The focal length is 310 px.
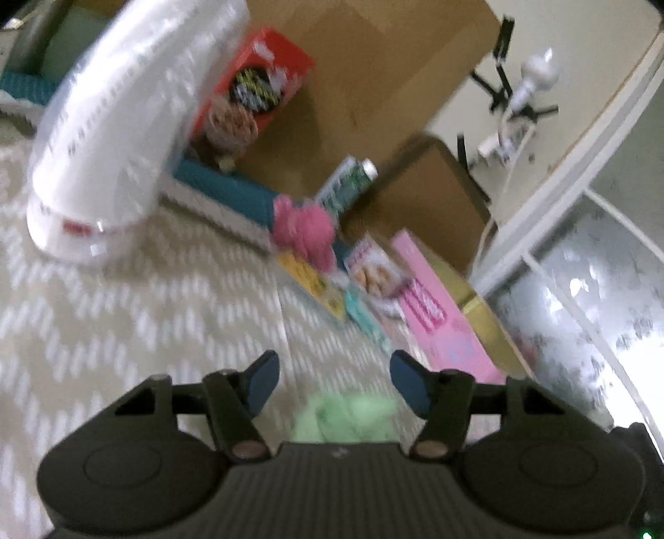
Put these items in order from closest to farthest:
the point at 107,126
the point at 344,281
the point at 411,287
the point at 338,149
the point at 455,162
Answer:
the point at 107,126, the point at 344,281, the point at 411,287, the point at 338,149, the point at 455,162

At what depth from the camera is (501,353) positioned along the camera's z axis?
0.568m

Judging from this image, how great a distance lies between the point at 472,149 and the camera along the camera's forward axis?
0.565 metres

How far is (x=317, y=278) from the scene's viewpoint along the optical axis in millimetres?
289

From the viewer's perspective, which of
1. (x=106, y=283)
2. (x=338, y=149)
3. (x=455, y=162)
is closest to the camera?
(x=106, y=283)

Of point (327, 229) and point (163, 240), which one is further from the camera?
point (327, 229)

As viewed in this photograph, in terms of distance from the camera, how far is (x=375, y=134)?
49.0 cm

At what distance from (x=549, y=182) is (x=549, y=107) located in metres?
0.216

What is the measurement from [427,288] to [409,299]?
3.1 centimetres

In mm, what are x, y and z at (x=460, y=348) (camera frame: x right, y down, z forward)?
(137, 73, 331)

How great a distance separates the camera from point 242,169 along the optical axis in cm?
46.8

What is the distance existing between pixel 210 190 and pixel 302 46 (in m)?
0.276

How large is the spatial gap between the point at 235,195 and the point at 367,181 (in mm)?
231

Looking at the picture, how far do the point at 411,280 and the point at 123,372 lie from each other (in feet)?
1.166

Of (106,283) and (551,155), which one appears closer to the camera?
(106,283)

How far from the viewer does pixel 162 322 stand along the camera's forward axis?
0.145 m

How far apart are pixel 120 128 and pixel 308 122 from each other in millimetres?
403

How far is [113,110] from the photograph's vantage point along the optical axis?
8.8 cm

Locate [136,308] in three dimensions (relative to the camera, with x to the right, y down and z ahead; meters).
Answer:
(-0.107, 0.012, 0.136)

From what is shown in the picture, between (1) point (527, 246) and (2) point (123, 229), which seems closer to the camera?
(2) point (123, 229)

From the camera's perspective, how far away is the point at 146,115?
10.0 cm

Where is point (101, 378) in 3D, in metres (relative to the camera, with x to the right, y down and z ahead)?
(-0.102, 0.040, 0.098)

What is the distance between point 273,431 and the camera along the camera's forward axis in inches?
5.79
